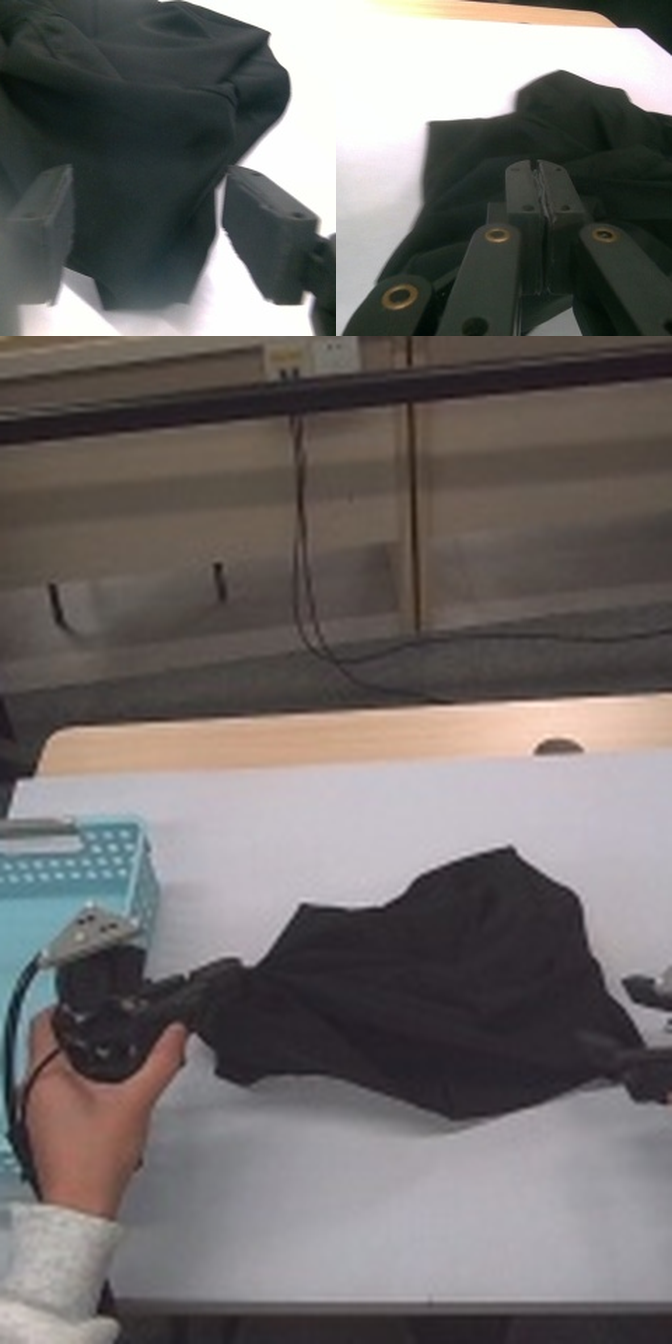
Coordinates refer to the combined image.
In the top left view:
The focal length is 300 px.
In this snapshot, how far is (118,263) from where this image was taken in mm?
119

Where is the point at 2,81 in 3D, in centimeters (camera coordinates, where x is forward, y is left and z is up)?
(17.7, 10.4, 5.4)

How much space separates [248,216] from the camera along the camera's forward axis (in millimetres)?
84

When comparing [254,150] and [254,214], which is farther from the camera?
[254,150]

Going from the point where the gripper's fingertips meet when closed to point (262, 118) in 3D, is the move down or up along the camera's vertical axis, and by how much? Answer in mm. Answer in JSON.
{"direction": "up", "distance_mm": 41}

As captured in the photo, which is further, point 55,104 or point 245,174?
point 55,104

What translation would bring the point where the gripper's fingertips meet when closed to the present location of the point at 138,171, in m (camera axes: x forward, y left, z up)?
(0.051, 0.008, 0.007)

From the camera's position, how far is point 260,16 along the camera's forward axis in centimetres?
29.1

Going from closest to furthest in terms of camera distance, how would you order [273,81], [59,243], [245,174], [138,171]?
[59,243], [245,174], [138,171], [273,81]

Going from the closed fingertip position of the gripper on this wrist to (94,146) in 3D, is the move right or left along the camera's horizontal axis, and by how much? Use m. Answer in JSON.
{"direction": "left", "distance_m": 0.033}

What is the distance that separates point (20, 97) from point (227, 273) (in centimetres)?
15.0

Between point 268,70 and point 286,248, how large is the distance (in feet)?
0.603

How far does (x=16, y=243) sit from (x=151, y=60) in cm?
17.7

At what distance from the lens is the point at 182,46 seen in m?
0.228

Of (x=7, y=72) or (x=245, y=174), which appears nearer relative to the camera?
(x=245, y=174)

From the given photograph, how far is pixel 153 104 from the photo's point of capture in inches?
6.89

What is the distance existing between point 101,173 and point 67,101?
4.9cm

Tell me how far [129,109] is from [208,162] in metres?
0.053

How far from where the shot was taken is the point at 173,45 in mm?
228

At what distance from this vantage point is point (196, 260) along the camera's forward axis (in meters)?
0.129

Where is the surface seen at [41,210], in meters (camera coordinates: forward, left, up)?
(0.069, 0.030, -0.010)

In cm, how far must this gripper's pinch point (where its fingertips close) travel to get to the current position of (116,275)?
3.4

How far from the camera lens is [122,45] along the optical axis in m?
0.217

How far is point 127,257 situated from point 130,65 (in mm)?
136

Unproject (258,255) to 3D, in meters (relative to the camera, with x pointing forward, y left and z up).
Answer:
(0.079, -0.022, -0.022)

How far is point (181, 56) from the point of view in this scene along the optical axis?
0.221m

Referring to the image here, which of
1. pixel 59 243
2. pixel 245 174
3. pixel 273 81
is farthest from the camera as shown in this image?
pixel 273 81
